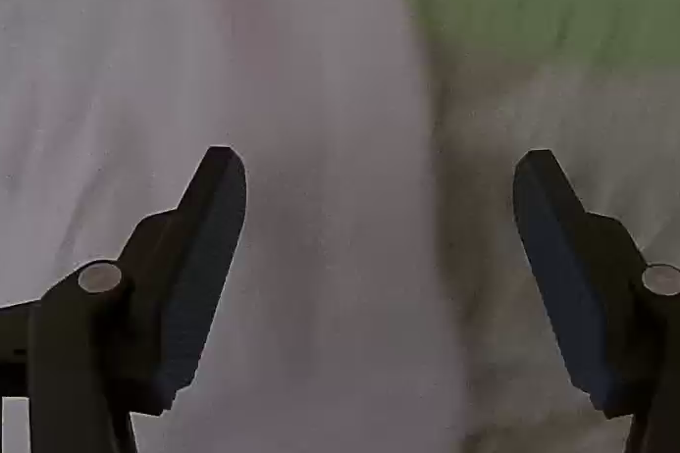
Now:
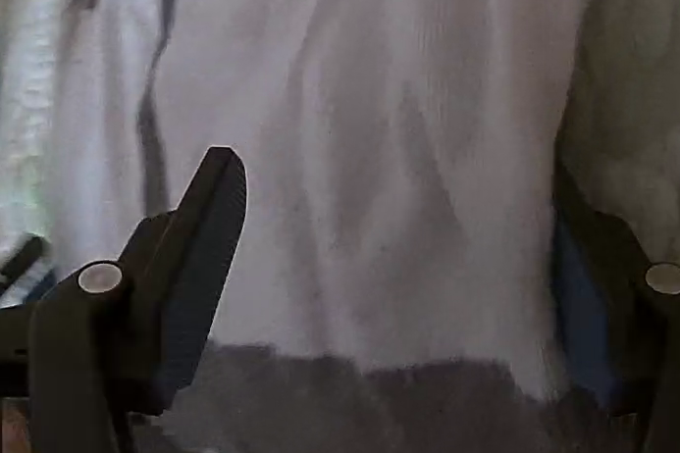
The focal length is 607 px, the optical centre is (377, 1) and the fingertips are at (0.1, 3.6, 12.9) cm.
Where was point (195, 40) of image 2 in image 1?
out of view
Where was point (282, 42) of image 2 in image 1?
[41, 211]
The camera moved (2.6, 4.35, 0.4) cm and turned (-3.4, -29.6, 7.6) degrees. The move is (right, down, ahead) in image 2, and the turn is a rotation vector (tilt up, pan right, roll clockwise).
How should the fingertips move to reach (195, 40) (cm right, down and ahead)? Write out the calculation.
Same point in image 1: out of view, so can't triangulate
Depth by eye ~ 23.2 cm
Right of the camera ~ -7.2 cm
Down from the camera ~ 1.5 cm
Offset = (right, down, depth) - fingertips = (-7.2, 1.5, 23.2) - (0.1, 3.6, 12.9) = (-7.3, -2.1, 10.3) cm
Between the fingers? no
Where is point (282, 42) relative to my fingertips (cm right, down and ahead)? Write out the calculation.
Same point in image 1: (41, 211)
Lens distortion: too large to triangulate
Depth by eye ~ 18.4 cm
Right of the camera = (x - centre x) * depth / focal length = (282 - 377) * 18.4 / 607 = -2.9 cm
Down from the camera = (y - centre y) * depth / focal length = (42 - 1) * 18.4 / 607 = 1.2 cm
Offset = (right, down, depth) - fingertips = (-2.9, 1.2, 18.4) - (0.1, 3.6, 12.9) = (-3.0, -2.4, 5.5) cm
Between the fingers? no
